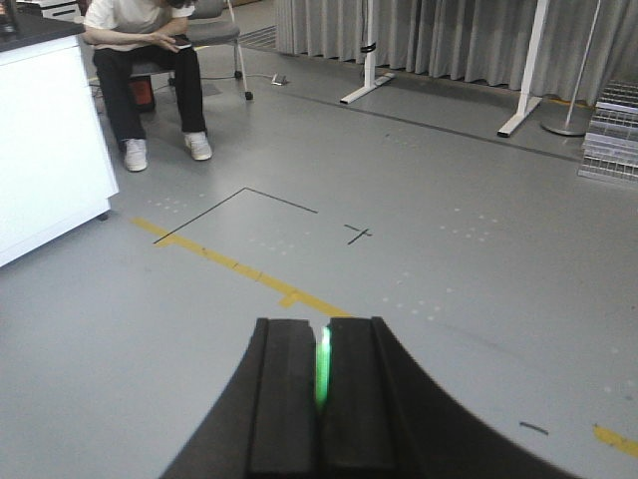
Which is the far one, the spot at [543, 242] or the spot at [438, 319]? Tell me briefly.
Looks like the spot at [543, 242].
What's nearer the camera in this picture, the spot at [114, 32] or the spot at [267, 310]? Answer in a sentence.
The spot at [267, 310] is closest.
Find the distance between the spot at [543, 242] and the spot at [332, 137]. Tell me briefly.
Best guess: 1.30 m.
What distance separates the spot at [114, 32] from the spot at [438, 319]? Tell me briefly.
Just about 1.88 m.
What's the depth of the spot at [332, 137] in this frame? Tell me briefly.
Roughly 2.76 m from the viewpoint.
